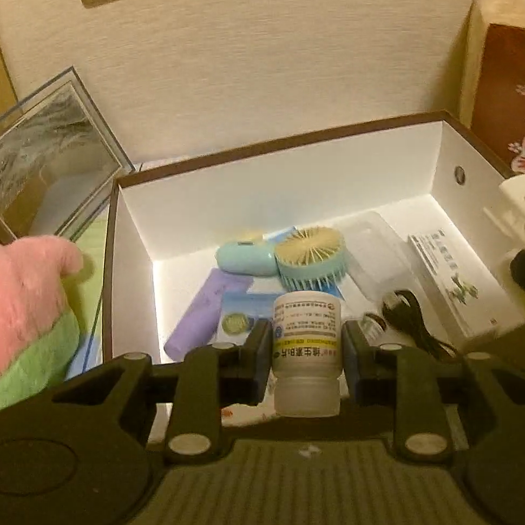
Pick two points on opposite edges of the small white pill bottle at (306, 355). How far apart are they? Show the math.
Actual size ≈ 4.7 cm
Edge pixels: (306, 290), (306, 417)
Size in the image = 417 - 290 = 127 px
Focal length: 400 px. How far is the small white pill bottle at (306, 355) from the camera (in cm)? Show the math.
Depth = focal length · actual size / size in the image = 400 · 4.7 / 127 = 14.8 cm
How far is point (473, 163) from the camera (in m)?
0.378
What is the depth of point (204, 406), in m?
0.073
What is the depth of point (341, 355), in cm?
14.2
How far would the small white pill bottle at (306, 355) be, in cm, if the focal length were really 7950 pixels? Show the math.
Depth = focal length · actual size / size in the image = 7950 · 4.7 / 127 = 294.2 cm
